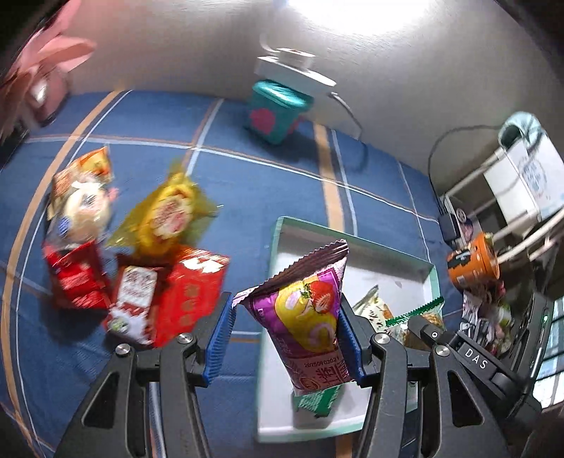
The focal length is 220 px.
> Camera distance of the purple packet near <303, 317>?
Approximately 98 millimetres
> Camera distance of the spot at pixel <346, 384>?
Approximately 203 millimetres
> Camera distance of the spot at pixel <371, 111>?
Approximately 359 millimetres
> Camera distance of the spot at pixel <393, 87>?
Approximately 297 millimetres
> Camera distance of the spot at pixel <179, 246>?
Approximately 203 millimetres
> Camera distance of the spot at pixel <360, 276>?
Approximately 271 millimetres
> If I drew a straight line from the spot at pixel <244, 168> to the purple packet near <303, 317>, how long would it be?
Approximately 230 millimetres
